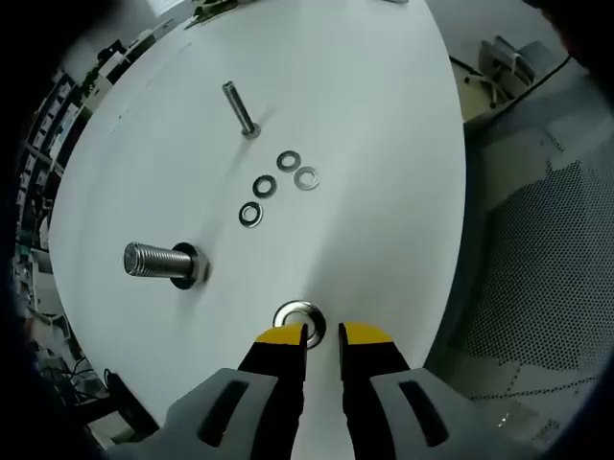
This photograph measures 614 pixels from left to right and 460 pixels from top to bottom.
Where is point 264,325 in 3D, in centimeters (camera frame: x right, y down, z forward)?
(-4.0, 6.7, 13.3)

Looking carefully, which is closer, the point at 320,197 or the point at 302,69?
the point at 320,197

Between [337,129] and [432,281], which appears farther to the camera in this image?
[337,129]

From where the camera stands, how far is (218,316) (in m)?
0.14

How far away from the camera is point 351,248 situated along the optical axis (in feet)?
0.46

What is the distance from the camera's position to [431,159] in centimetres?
15.1

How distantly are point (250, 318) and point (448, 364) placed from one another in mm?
177

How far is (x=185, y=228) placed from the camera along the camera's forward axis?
15.0cm

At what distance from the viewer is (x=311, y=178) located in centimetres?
15.2

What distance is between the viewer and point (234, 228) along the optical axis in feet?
0.48

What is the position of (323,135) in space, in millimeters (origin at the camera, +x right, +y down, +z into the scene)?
(4, -84, 159)

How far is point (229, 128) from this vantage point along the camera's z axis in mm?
167

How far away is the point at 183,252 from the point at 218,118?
5.72 inches

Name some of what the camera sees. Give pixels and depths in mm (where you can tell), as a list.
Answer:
- mesh chair [537, 287]
- thin stud [240, 108]: 128 mm
- large steel washer [298, 316]: 133 mm
- white table [384, 144]: 155 mm
- thick threaded stud [153, 260]: 89 mm

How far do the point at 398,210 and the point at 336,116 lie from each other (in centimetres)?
10.2

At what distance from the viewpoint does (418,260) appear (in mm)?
136

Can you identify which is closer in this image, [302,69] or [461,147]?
[461,147]

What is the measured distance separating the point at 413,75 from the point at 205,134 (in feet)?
0.84
